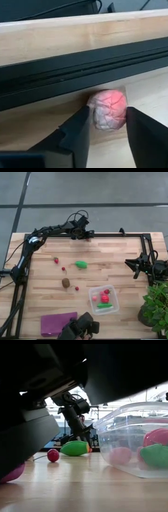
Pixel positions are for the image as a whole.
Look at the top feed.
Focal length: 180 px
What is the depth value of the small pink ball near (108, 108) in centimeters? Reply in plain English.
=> That's 10.3 centimeters.
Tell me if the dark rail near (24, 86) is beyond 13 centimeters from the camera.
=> No.
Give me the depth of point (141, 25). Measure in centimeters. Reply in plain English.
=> The camera is 13.1 centimeters from point (141, 25).
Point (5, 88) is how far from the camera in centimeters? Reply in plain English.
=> I'd say 8.3 centimeters.
